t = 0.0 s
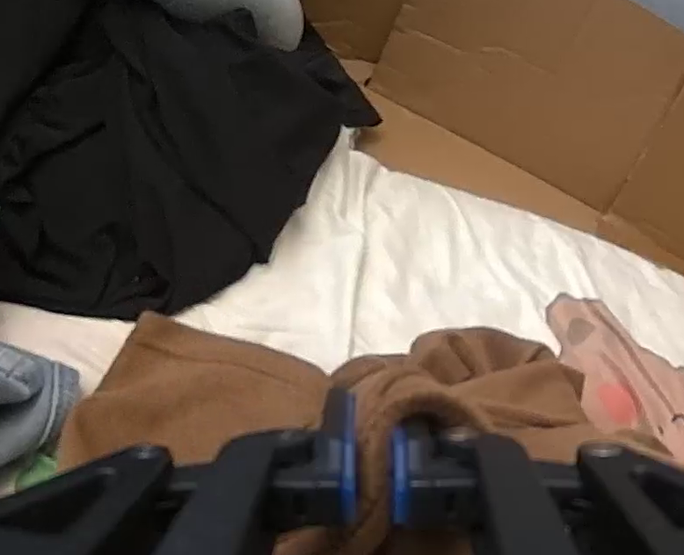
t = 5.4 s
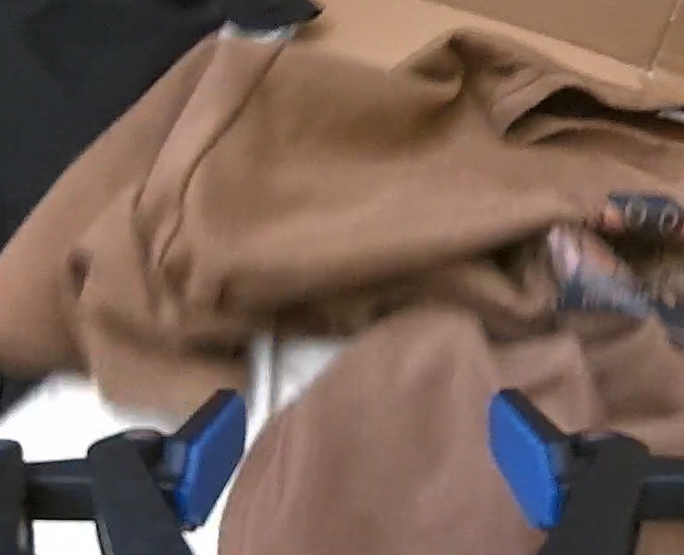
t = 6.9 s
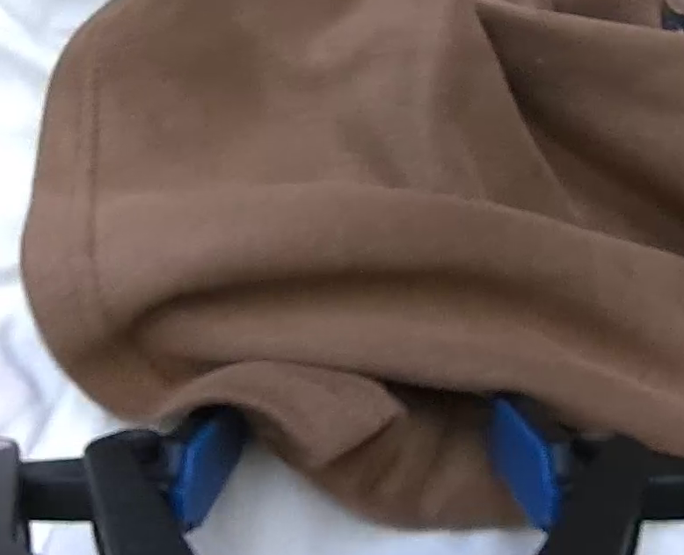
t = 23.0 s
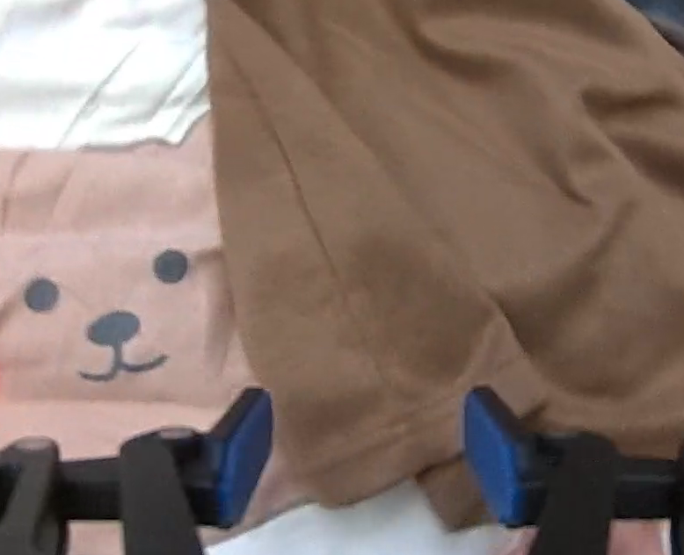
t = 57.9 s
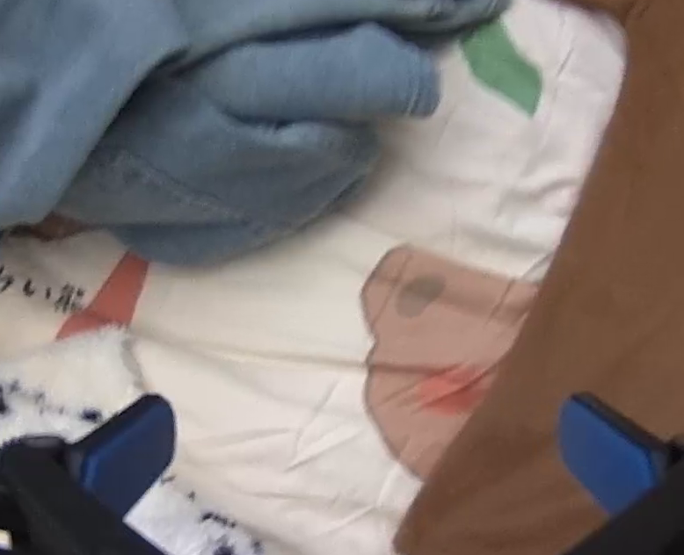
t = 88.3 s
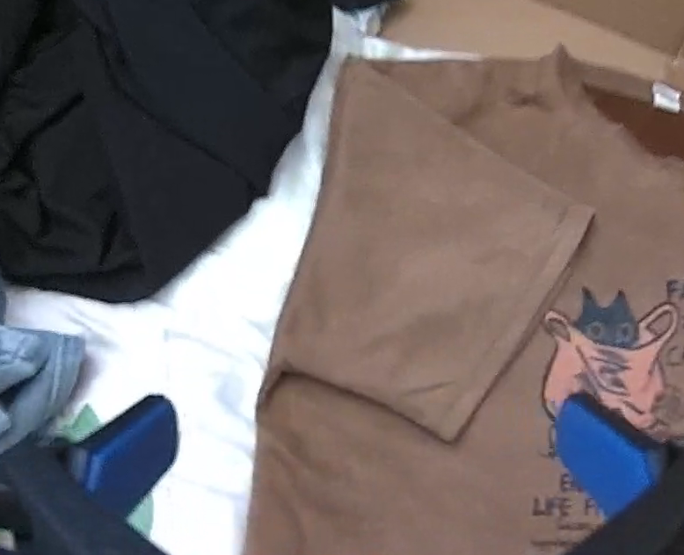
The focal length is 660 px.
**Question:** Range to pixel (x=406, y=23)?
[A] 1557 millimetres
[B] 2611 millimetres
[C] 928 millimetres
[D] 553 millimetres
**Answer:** D

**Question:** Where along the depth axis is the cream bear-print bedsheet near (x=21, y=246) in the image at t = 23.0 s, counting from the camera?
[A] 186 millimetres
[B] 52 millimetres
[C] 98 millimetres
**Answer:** A

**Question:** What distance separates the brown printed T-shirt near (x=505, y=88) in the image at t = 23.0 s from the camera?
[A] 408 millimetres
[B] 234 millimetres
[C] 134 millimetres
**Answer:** B

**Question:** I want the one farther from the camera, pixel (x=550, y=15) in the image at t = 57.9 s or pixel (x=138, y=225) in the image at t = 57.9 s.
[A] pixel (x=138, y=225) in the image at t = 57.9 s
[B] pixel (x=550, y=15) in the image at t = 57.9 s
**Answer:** B

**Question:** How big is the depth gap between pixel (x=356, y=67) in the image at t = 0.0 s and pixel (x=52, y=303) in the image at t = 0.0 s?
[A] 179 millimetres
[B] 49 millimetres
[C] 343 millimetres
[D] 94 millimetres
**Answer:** C

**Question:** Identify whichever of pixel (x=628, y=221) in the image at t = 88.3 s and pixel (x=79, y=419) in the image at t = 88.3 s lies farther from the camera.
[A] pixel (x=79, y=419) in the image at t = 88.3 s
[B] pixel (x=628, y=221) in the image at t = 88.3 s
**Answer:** B

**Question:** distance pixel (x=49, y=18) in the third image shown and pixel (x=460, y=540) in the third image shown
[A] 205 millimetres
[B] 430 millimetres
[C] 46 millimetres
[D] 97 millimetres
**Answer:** A

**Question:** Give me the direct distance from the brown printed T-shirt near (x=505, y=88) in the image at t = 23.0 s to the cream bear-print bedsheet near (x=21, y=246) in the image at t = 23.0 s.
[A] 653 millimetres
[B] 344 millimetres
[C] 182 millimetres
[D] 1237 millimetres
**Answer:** C

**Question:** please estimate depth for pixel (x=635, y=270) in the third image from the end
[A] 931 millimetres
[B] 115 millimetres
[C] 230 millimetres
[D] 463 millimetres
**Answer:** C

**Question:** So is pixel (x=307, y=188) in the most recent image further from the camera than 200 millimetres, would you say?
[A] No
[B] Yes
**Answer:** B

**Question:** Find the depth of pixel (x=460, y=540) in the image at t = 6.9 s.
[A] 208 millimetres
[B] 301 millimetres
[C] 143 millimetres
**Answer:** C

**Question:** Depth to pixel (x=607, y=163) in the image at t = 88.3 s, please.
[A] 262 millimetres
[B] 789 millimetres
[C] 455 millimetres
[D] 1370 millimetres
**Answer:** C

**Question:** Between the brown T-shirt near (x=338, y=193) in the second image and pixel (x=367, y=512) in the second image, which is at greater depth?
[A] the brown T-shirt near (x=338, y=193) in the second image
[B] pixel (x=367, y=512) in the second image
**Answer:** A

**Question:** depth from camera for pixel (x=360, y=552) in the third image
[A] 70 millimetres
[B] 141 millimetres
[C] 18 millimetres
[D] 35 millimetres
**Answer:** B

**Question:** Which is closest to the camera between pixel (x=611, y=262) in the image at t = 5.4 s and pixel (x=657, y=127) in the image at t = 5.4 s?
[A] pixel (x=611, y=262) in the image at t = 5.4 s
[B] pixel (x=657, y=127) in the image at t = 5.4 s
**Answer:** A

